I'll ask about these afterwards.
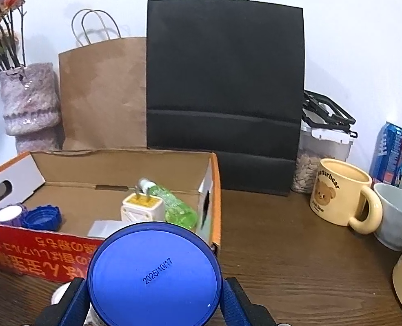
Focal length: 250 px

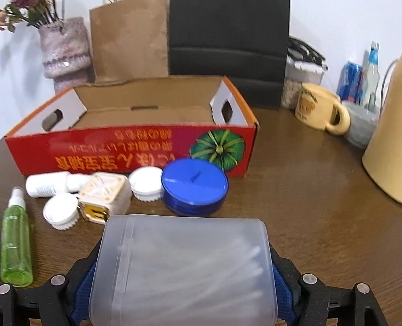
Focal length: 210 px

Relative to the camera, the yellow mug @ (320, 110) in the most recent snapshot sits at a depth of 37.1 cm.
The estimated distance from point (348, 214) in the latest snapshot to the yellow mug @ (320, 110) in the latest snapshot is 24.7 cm.
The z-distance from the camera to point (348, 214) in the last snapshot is 20.4 cm.
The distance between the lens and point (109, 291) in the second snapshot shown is 7.0 cm.
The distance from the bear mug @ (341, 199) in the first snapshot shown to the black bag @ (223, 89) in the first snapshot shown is 24.1 cm.
